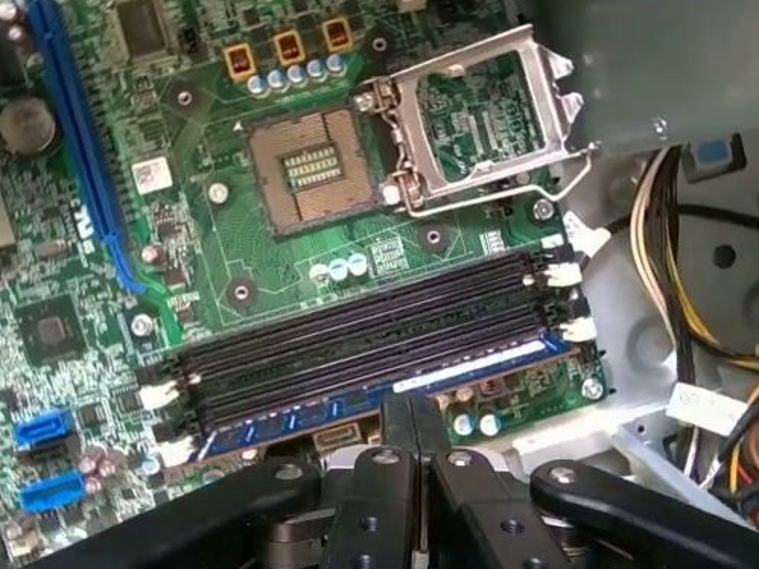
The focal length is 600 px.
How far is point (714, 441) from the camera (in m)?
0.219
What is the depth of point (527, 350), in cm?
20.3
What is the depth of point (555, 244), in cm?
22.8
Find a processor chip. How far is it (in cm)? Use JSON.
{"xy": [311, 160], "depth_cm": 22.3}
